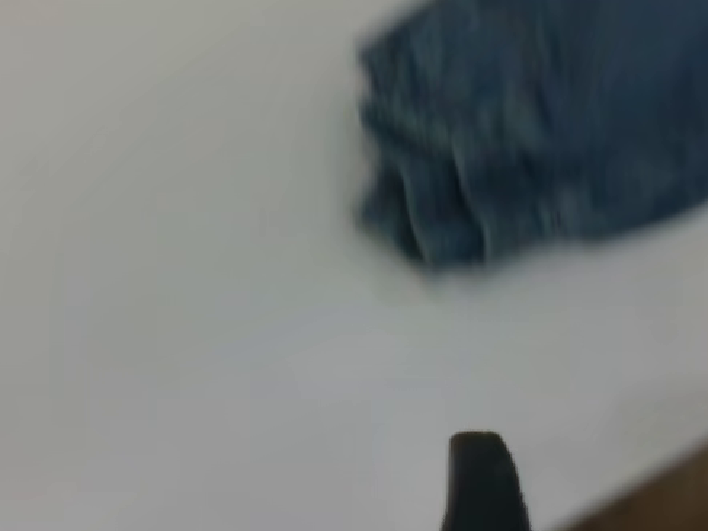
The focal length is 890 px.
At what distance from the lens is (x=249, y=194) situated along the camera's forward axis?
1.902 ft

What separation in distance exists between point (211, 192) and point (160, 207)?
3.4 centimetres

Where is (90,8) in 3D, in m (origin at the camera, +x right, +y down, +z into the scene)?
(-0.188, -0.184, 0.649)

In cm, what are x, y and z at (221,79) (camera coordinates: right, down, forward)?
(-9.1, -12.8, 61.8)

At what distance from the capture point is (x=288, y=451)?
0.519 meters

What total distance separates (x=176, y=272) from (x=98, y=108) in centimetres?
13.8

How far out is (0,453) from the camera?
52.7 cm

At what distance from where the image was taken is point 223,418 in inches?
20.86

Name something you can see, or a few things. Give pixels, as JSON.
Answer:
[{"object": "pants", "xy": [576, 93]}]

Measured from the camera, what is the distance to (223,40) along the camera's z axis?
0.631 metres

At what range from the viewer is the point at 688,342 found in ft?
1.738

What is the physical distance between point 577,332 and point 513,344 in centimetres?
3.9

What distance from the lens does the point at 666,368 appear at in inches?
20.61

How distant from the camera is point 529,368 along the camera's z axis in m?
0.530

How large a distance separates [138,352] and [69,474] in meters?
0.081
